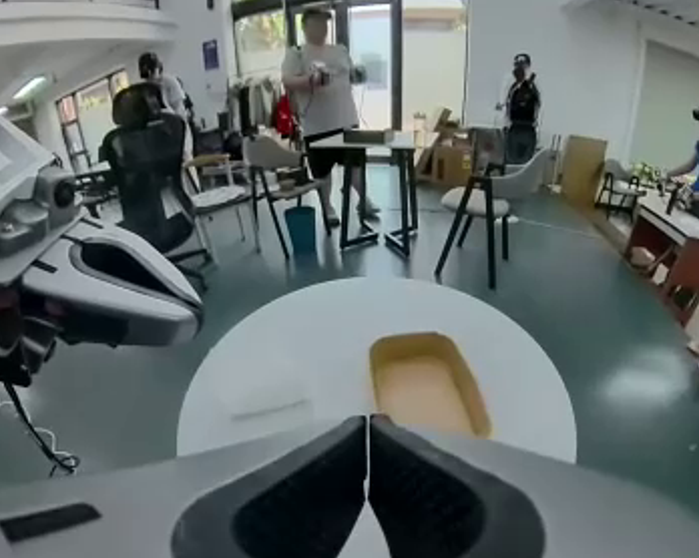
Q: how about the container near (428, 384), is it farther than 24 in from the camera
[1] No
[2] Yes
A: 1
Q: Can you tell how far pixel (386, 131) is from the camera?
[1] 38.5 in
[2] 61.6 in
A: 2
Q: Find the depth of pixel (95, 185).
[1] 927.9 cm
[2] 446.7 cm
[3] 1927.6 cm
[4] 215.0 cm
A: 2
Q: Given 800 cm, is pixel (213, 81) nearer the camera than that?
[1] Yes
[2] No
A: 1
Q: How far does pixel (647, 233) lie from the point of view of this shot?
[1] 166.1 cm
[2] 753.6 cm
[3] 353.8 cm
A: 1
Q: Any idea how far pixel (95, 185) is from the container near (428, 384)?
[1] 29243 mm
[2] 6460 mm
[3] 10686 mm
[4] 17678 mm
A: 2
